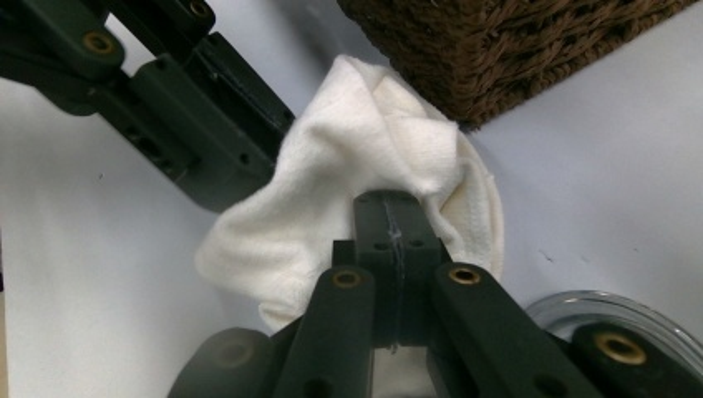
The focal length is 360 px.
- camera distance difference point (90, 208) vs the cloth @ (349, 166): 0.07 m.
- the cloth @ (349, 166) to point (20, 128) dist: 0.20 m.
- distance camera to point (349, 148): 0.08 m.
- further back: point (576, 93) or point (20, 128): Point (20, 128).
